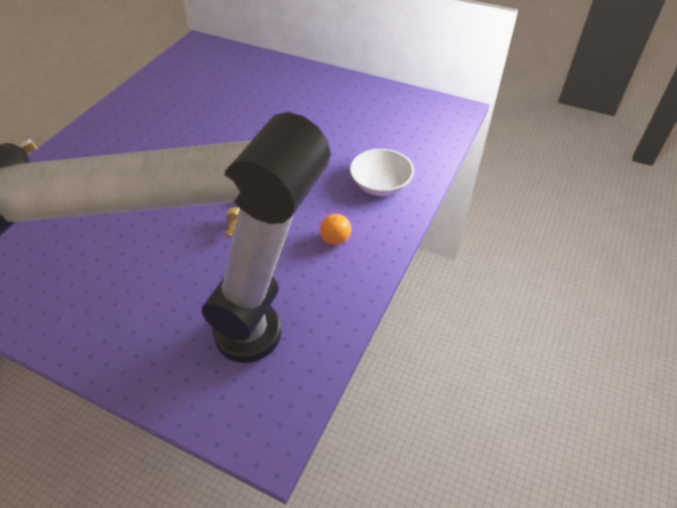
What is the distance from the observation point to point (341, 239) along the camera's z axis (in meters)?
1.308

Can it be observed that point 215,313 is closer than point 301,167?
No

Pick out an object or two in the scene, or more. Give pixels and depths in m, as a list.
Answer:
- bowl [382, 171]: 1.512 m

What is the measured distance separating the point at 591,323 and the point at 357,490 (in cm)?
106.8

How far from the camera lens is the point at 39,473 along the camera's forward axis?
1.712 meters

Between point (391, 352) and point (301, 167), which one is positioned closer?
point (301, 167)

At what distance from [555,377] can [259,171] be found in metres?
1.583

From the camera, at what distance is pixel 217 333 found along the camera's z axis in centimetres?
114.0

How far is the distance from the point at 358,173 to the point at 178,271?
528 mm

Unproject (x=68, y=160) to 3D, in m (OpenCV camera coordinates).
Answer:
(-0.384, -0.132, 0.787)

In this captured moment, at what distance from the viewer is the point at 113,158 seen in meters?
0.770

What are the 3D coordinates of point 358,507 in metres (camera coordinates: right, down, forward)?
(0.057, 0.747, 1.654)

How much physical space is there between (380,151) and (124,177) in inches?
34.04

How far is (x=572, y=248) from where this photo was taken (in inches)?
91.68

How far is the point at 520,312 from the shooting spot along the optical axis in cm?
211.5

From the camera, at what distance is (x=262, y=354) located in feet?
3.689

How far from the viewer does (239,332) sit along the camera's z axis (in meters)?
1.055
